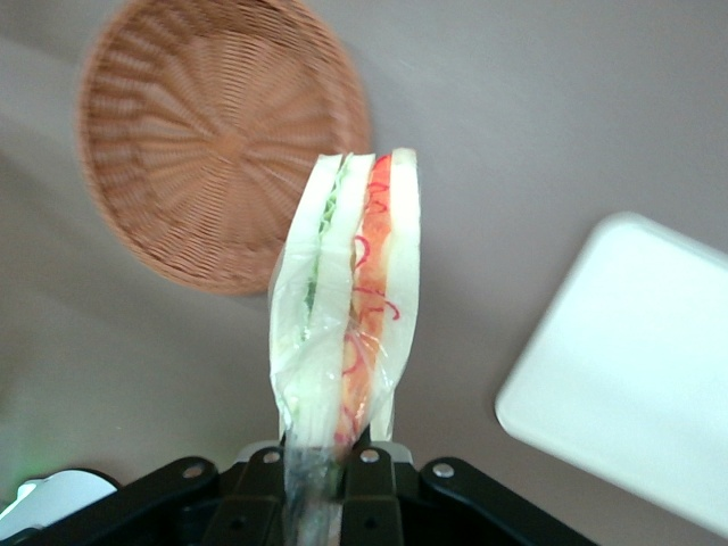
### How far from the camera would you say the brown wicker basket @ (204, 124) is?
Roughly 454 millimeters

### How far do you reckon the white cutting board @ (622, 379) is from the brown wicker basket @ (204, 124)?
Roughly 520 millimeters

